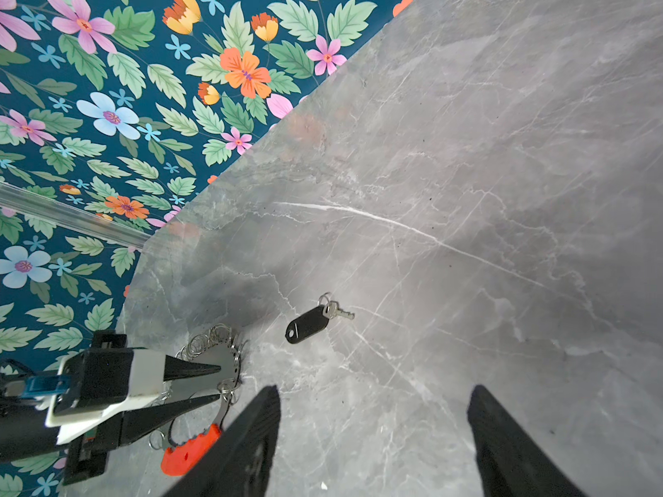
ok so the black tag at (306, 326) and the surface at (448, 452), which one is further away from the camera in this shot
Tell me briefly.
The black tag at (306, 326) is further away.
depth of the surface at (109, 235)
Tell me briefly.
The surface at (109, 235) sits about 0.833 m away.
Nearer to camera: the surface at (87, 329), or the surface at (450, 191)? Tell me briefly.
It looks like the surface at (450, 191) is nearer.
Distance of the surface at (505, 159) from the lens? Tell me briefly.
About 0.190 m.
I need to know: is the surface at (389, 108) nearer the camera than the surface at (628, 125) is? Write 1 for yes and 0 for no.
0
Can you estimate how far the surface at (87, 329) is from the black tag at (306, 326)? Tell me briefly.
approx 0.737 m
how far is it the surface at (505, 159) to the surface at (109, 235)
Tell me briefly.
I'd say 0.956 m.
